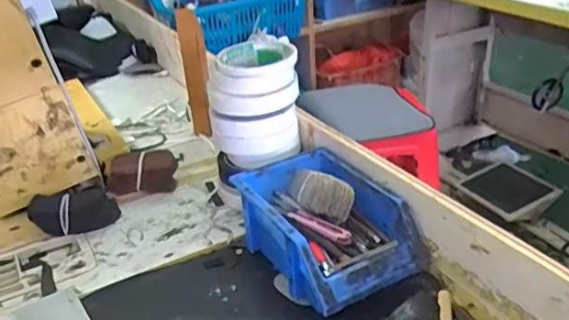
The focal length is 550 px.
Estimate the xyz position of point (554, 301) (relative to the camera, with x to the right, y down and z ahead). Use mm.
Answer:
(199, 104, 404)

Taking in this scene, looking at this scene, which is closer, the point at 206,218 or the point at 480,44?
the point at 206,218

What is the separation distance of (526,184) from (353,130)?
853mm

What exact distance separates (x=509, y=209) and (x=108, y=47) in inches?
62.31

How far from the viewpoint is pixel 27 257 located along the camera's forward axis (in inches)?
24.43

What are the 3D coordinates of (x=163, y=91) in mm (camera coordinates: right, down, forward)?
(-255, -145, 1164)

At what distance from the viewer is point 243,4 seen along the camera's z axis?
212.3 cm

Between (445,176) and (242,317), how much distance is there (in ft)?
6.846

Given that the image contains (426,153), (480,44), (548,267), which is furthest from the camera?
(480,44)

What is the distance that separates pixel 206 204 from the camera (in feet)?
2.257

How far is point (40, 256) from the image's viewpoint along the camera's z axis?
0.628 metres

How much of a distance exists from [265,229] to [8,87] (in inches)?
12.83

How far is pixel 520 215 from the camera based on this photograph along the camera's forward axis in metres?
2.031

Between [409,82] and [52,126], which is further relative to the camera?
[409,82]

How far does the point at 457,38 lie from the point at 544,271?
7.120 ft

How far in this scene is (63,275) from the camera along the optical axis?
577 millimetres

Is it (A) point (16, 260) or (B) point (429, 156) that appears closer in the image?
(A) point (16, 260)

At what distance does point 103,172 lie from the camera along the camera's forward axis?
2.503ft

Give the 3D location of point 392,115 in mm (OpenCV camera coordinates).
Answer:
(332, -136, 1701)

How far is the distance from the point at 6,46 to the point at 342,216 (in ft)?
1.267

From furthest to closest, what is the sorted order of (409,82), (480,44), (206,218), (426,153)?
(409,82) → (480,44) → (426,153) → (206,218)

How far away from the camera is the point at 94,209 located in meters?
0.655

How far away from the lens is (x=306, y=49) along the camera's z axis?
2325 mm
